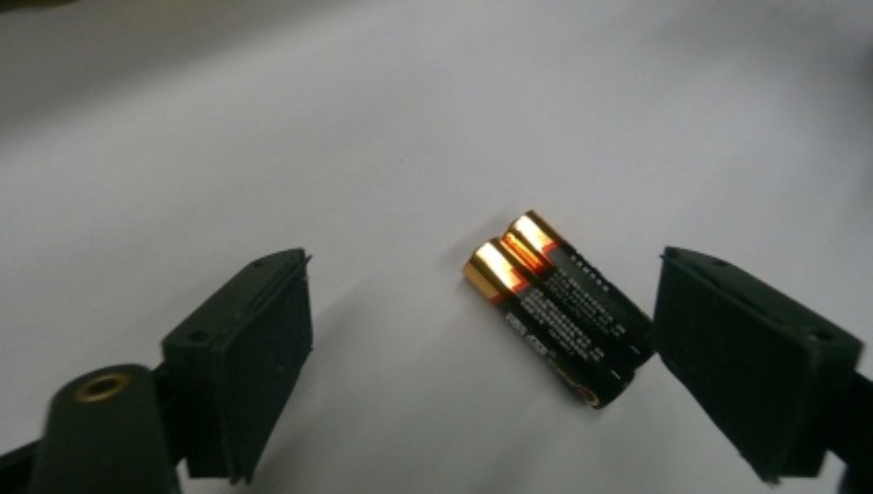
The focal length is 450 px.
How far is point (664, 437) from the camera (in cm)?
11.3
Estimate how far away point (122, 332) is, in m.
0.106
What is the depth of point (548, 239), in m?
0.126
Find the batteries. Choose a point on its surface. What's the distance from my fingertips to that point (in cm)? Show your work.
Where the fingertips would meet: at (474, 276), depth: about 11.4 cm
Batteries: at (561, 309), depth: about 11.7 cm
Ahead = object depth - fingertip depth = 11.7 - 11.4 = 0.3 cm
Right of the fingertips: about 2.3 cm
Down from the fingertips: about 0.9 cm
Total distance = sqrt(ahead^2 + right^2 + down^2) = sqrt(0.3^2 + 2.3^2 + 0.9^2) = 2.5 cm
